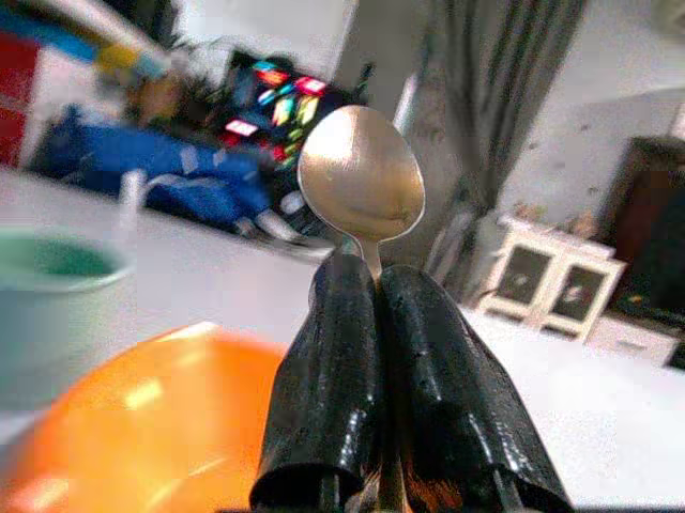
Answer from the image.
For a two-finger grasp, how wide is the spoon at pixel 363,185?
0.043 metres

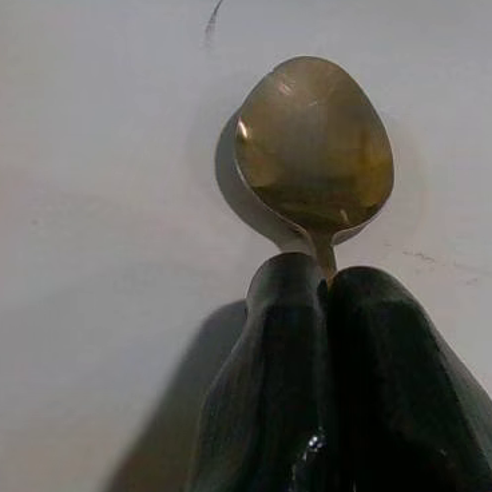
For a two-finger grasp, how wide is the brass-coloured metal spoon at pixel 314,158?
0.041 metres

